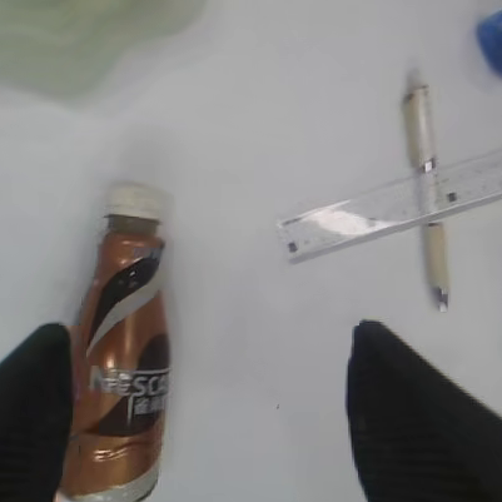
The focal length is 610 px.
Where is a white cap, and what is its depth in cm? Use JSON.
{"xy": [139, 200], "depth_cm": 32.9}
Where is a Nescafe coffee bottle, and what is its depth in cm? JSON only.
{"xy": [122, 363], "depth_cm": 30.9}
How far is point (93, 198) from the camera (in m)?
0.363
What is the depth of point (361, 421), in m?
0.112
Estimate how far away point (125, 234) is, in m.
0.326
